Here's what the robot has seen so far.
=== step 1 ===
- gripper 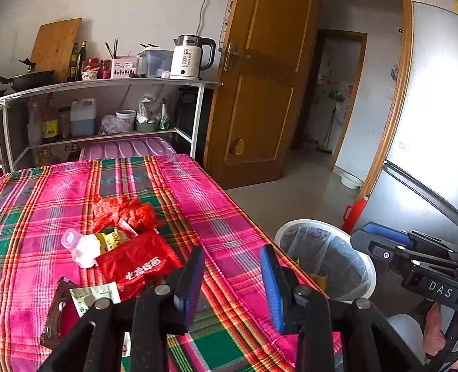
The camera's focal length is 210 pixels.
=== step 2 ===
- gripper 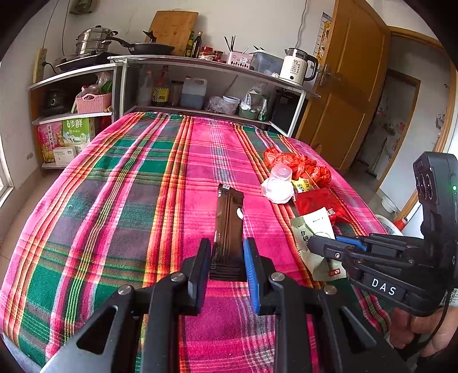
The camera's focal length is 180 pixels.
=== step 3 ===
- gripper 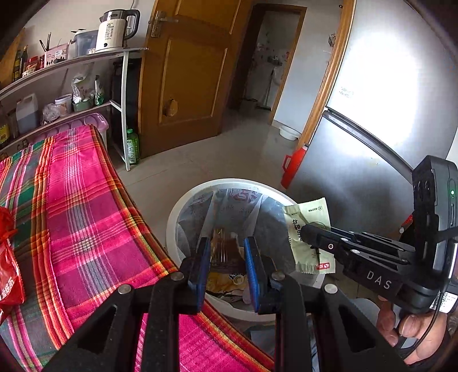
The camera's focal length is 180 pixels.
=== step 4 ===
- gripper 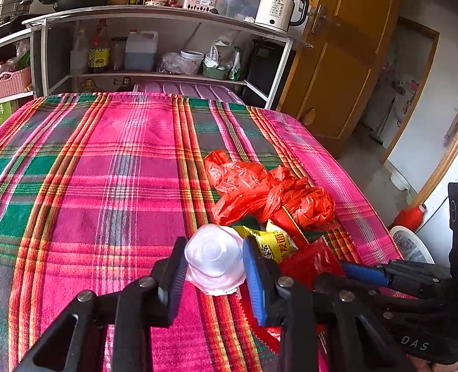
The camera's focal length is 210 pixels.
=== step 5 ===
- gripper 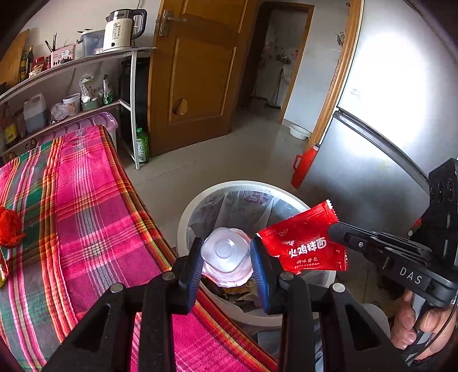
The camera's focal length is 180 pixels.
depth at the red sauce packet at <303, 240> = 0.165 meters
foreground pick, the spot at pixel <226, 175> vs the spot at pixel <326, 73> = the spot at pixel <226, 175>
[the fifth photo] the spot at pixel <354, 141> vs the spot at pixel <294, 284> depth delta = 0.371 meters
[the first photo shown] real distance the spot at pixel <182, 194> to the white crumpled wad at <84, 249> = 0.216 meters
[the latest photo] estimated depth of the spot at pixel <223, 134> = 1.547 meters
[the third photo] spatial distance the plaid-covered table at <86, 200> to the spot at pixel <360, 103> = 0.696 meters
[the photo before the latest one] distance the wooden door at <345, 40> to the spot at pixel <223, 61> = 0.733 meters
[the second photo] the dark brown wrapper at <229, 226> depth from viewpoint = 0.128 meters
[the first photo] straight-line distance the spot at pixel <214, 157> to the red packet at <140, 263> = 1.110 meters
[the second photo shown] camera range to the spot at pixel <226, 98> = 1.079 meters
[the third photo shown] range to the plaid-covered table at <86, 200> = 0.163 meters
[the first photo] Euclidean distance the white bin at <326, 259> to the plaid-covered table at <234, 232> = 0.304 meters
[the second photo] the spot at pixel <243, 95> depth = 1.206 meters
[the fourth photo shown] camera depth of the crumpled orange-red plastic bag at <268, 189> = 0.164 meters
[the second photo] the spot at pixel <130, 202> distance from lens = 0.173 meters
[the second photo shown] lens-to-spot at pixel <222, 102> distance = 1.067 meters
